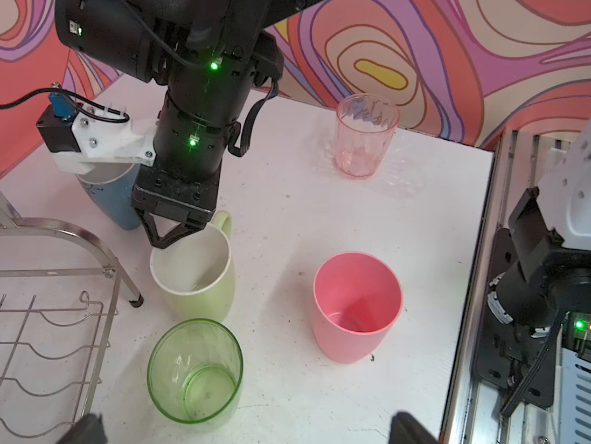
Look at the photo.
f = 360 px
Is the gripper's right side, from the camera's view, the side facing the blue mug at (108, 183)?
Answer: no
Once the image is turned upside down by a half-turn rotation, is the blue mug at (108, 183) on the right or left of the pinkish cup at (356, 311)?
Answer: right
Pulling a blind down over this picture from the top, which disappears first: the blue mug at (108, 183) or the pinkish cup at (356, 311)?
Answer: the blue mug
